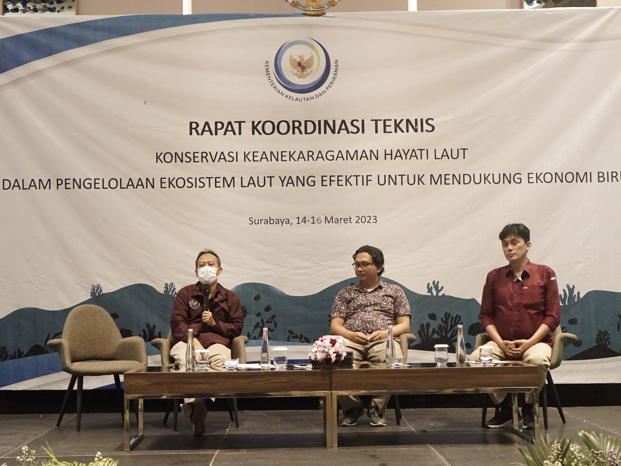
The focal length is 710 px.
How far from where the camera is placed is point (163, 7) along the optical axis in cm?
568

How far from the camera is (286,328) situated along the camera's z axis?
16.6 feet

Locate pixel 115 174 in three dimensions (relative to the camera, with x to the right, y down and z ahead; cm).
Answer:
(-141, -42, 509)

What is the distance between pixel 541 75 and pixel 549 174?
0.72 meters

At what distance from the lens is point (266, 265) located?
5.08m

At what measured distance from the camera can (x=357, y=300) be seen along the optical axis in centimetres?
456

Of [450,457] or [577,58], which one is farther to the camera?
[577,58]

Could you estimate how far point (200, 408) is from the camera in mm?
4026

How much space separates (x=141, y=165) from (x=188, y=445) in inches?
83.4

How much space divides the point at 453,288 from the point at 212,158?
77.3 inches

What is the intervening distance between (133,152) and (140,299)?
3.48 feet

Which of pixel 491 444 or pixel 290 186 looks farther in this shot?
pixel 290 186

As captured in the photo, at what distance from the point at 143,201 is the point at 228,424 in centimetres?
168

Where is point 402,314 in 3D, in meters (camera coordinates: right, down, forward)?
(0.58, 0.51, 4.49)

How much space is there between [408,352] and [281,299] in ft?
3.23

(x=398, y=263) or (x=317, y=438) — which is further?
(x=398, y=263)

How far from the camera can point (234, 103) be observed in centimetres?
514

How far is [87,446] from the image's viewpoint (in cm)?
394

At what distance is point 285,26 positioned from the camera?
5.19 meters

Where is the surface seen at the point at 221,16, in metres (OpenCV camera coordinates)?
(-0.65, -1.57, 5.17)

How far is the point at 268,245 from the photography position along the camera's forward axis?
16.7 ft
